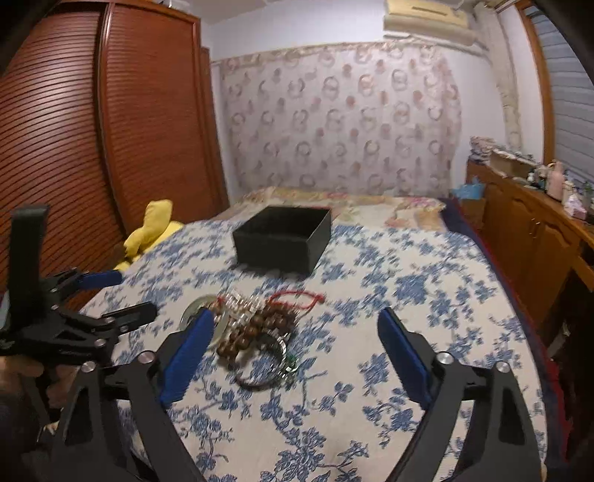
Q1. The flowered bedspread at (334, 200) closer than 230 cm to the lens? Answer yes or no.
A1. yes

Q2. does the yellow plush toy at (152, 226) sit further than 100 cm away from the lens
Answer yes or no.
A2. no

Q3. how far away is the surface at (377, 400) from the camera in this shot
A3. 15.8 cm

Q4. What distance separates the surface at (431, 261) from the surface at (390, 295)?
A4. 11.8 cm

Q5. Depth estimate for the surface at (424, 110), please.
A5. 152.1 cm

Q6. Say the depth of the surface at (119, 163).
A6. 69.2 cm

